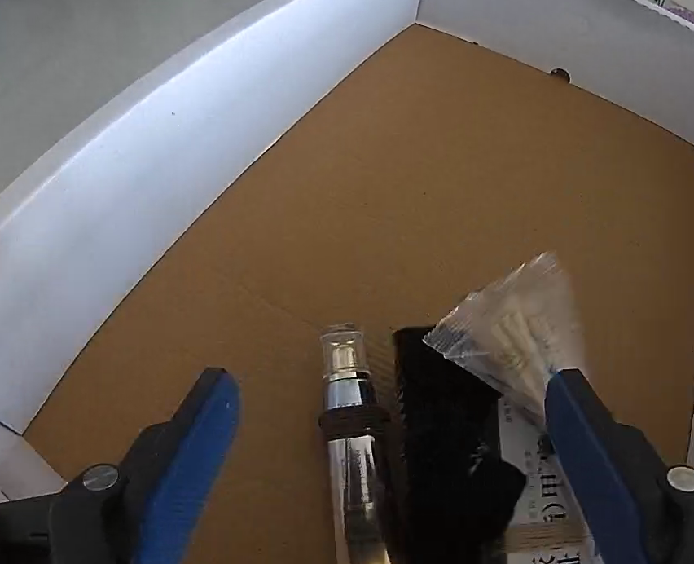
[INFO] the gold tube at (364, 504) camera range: 0.174 m
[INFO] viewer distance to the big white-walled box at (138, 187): 0.215 m
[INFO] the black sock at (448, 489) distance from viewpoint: 0.170 m
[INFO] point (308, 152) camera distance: 0.304 m
